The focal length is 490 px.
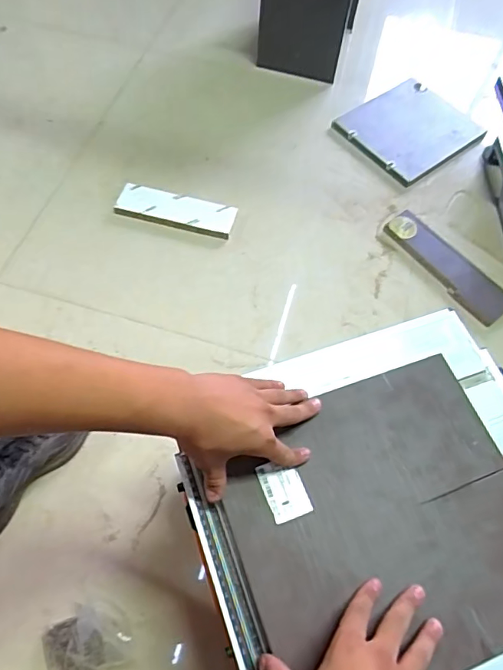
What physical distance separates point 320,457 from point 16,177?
95.4cm

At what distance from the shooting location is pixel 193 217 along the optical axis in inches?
41.42

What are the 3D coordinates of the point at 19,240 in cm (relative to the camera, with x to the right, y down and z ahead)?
(-51.9, -21.2, 109.7)

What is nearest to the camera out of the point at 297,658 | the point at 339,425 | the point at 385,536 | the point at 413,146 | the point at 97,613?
the point at 297,658

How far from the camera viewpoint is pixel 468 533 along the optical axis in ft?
1.602

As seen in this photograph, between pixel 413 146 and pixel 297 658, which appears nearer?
pixel 297 658

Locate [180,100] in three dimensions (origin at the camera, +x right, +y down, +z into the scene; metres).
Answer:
(-0.172, -0.567, 1.186)

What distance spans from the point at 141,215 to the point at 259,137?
14.45 inches

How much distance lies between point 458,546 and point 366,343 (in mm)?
242

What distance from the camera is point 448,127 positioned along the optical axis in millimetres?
1223

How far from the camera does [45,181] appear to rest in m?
1.089

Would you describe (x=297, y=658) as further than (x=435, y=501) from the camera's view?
No

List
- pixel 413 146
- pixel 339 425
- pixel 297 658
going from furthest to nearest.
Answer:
1. pixel 413 146
2. pixel 339 425
3. pixel 297 658

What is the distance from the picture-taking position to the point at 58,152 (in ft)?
3.708

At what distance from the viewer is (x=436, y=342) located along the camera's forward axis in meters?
0.614

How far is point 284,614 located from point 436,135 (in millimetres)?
1153

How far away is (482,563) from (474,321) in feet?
1.976

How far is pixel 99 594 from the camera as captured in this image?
723 mm

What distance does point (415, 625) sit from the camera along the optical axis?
1.461ft

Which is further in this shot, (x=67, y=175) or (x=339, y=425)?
(x=67, y=175)

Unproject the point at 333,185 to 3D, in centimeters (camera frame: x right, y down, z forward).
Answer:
(19.3, -35.1, 114.6)

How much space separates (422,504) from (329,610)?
141 mm

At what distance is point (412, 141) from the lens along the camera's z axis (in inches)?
47.63
